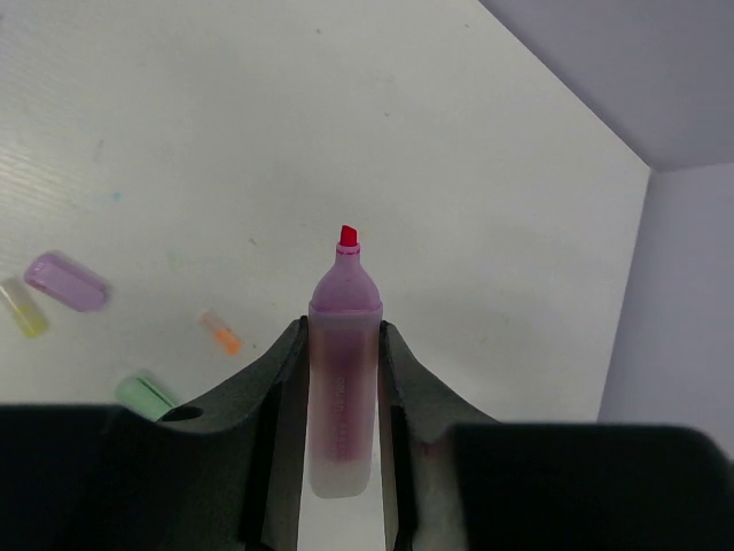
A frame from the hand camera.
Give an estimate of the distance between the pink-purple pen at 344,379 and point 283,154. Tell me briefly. Approximately 28.2 cm.
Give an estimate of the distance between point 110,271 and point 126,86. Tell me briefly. Approximately 13.1 cm.
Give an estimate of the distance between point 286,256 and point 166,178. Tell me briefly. Approximately 11.2 cm.
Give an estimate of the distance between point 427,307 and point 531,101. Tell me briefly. Approximately 29.8 cm.
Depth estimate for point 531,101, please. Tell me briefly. Somewhere near 55.8 cm.
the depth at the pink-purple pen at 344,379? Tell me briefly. Roughly 14.5 cm from the viewpoint.
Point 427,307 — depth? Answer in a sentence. The depth is 48.4 cm.
